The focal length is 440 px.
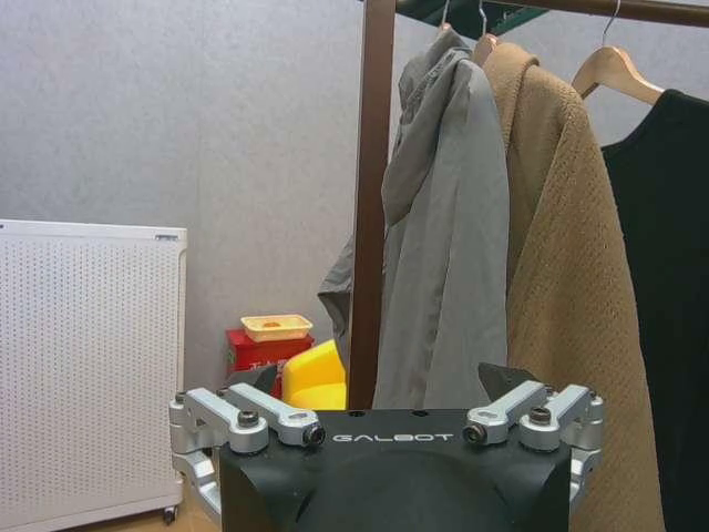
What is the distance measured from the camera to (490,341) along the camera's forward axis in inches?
11.89

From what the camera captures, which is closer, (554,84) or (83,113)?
(554,84)

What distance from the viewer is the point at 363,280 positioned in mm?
551

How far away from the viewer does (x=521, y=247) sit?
38.8 centimetres

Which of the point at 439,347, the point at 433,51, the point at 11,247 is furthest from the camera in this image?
the point at 11,247

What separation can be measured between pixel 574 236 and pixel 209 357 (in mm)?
1886

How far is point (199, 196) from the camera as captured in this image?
1.855m

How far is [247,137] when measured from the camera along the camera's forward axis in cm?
191.8

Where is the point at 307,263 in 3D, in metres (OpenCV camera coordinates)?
(-0.238, -0.049, 2.125)

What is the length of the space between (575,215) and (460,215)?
93 mm

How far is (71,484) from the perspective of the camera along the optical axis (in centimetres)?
146.3

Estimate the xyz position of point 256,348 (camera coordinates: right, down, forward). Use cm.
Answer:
(-44.4, 33.5, 193.9)

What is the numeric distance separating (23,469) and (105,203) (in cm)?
95.7

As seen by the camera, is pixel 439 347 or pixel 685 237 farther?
pixel 685 237

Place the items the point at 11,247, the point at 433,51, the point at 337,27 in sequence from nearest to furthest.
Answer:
the point at 433,51 → the point at 11,247 → the point at 337,27

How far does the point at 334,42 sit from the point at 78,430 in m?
1.910

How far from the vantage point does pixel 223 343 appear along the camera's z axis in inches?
78.78

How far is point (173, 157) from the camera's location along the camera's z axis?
5.867 ft

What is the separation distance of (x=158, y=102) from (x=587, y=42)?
186.0cm

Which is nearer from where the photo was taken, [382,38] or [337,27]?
[382,38]

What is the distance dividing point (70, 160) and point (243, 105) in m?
0.710

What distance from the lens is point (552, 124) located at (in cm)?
36.4

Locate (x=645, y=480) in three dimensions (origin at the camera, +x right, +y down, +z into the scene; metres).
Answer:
(0.223, 0.160, 0.335)
